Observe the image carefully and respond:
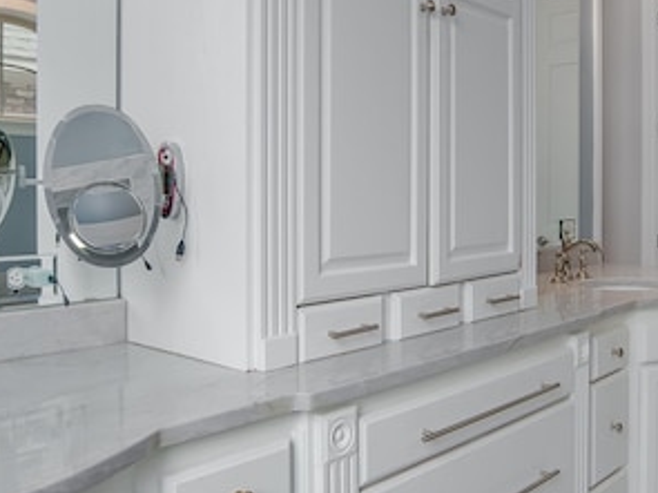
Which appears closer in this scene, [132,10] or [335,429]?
[335,429]

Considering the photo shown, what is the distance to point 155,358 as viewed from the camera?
165 centimetres

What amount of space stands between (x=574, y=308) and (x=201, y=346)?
109 centimetres

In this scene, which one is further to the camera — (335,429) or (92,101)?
(92,101)

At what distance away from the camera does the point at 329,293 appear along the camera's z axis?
1607mm

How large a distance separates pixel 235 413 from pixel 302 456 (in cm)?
18

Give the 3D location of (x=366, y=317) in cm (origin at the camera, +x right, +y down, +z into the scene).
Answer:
(9, 15, 169)

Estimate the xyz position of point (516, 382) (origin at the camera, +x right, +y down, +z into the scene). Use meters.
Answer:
(0.44, 0.31, 1.80)

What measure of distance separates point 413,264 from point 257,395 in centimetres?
61

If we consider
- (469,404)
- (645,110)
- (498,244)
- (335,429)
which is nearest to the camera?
(335,429)

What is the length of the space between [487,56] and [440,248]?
537mm

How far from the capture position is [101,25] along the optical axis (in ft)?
5.81

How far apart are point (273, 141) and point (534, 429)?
96cm

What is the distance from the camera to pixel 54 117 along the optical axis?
5.73ft

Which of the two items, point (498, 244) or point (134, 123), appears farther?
point (498, 244)

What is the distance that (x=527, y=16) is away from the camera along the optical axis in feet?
6.97

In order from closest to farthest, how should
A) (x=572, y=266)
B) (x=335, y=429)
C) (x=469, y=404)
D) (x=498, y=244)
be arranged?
(x=335, y=429)
(x=469, y=404)
(x=498, y=244)
(x=572, y=266)

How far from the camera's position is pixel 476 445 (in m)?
1.69

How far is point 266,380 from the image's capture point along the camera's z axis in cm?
143

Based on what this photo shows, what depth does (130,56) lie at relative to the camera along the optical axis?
1.74m

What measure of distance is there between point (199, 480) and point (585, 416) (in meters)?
1.23

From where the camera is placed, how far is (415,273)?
5.92 feet

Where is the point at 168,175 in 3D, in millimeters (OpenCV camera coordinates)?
(-335, -153, 1629)
